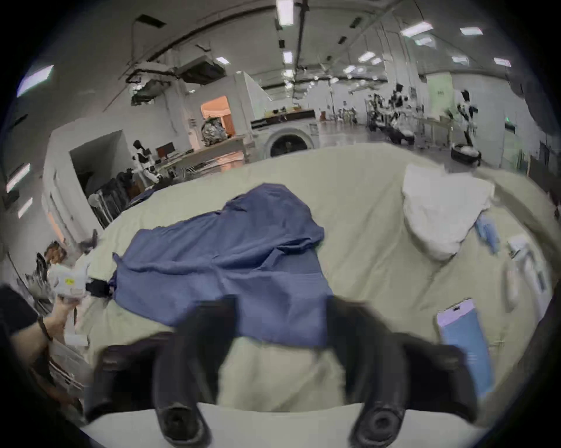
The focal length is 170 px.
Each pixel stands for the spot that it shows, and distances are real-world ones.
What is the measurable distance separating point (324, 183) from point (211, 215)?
1.154ft

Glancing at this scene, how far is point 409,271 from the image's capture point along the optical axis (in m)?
0.192

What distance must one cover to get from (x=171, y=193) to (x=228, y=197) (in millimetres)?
577

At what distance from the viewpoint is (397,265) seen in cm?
20.6

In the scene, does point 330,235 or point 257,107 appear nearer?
point 330,235

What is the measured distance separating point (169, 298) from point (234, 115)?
6.731m

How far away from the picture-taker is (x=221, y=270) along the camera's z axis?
0.918 feet

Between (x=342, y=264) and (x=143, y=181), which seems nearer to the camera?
(x=342, y=264)

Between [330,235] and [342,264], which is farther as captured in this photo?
[330,235]

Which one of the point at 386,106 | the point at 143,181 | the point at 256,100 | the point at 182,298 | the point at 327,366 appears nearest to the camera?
the point at 327,366

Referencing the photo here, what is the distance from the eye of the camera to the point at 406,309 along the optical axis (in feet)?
0.495

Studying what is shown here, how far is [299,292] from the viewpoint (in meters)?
0.204

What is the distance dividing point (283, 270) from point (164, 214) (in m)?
0.633

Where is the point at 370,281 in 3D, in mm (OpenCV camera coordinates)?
(126, 80, 203)

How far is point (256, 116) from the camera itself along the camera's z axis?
551.8cm

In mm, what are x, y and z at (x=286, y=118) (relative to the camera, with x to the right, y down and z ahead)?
(54, -912, 1248)

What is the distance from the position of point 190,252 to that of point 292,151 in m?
1.384

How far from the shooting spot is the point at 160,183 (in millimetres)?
3160

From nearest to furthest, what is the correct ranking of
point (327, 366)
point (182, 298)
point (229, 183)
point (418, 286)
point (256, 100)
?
point (327, 366)
point (418, 286)
point (182, 298)
point (229, 183)
point (256, 100)

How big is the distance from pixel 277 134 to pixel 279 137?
0.130 feet

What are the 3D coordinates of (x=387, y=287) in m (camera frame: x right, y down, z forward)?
(0.146, 0.087, 0.186)

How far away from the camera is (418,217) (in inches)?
9.43

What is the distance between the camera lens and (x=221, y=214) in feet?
1.371
